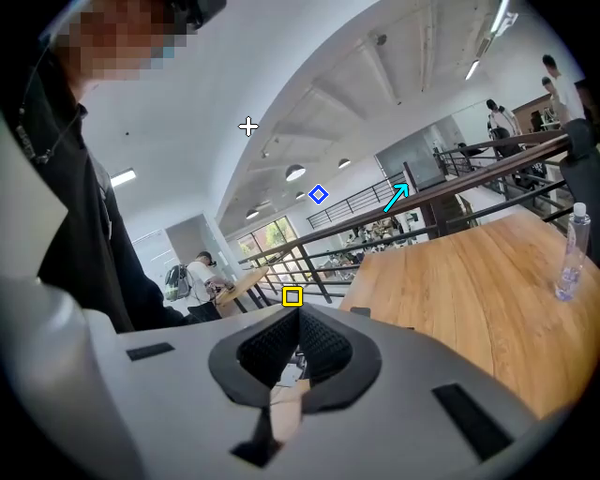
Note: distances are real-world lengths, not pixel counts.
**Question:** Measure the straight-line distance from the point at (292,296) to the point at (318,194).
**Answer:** It comes to 6.35 m.

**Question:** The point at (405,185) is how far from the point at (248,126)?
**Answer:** Close to 6.10 m.

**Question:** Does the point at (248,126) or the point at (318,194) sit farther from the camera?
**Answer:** the point at (318,194)

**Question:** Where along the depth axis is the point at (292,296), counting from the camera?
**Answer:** Approximately 2.12 m.

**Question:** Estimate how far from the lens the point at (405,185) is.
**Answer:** Maybe 4.82 m.

